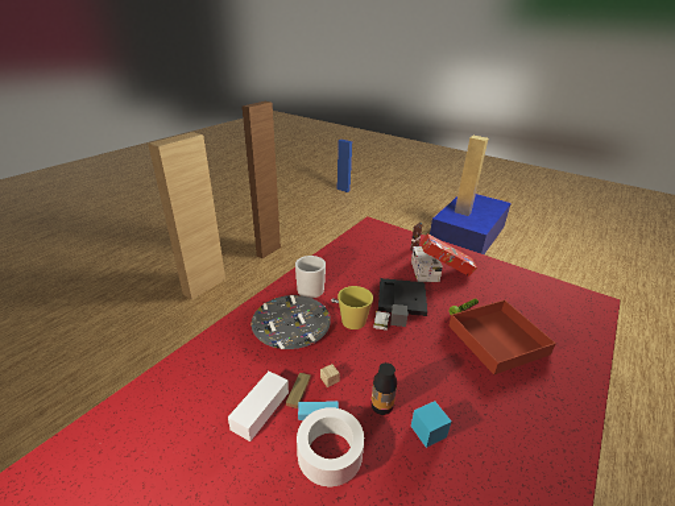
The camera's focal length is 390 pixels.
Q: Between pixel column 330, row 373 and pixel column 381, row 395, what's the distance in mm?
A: 122mm
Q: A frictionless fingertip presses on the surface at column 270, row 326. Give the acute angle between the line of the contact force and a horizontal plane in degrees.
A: 87°
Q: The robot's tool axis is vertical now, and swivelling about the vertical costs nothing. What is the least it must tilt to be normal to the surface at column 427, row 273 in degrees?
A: 88°
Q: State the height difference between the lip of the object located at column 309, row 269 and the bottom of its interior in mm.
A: 82mm
